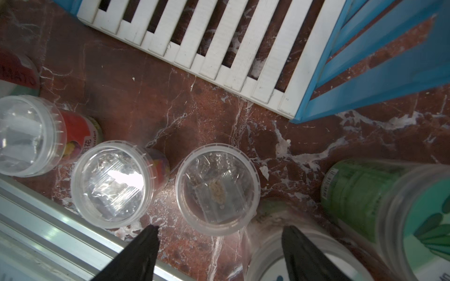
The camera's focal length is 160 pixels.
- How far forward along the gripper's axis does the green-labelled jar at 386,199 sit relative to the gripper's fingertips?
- 2.0 centimetres
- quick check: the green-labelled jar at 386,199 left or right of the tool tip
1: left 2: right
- 2
